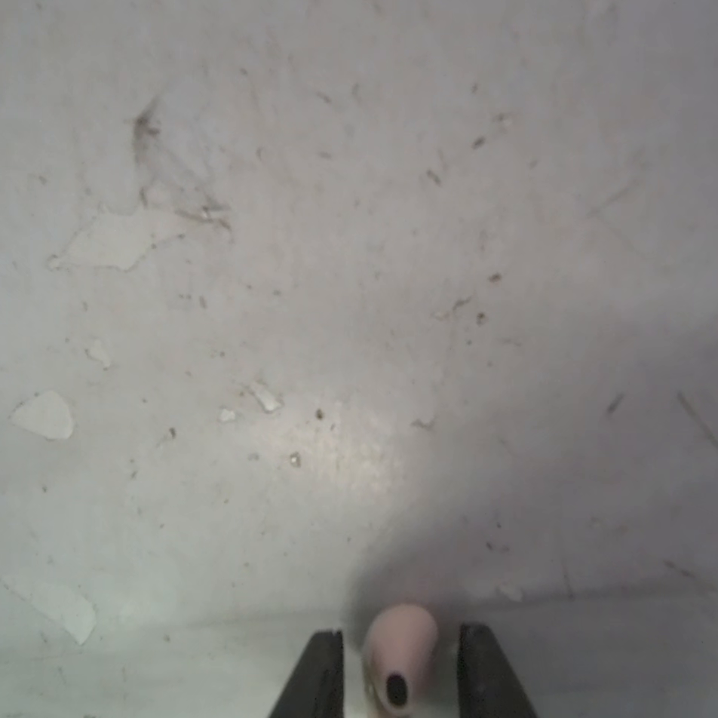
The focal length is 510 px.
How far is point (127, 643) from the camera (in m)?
0.123
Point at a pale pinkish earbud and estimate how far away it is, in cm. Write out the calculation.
Position in the image: (401, 637)
Endpoints: (364, 670), (426, 684)
Size in the image = sqrt((426 - 364)**2 + (684 - 670)**2) = 64 px
True size ~ 1.2 cm
Distance from the camera = focal length * true size / size in the image = 510 * 1.2 / 64 = 9.6 cm
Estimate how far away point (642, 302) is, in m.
0.078
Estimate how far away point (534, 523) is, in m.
0.089
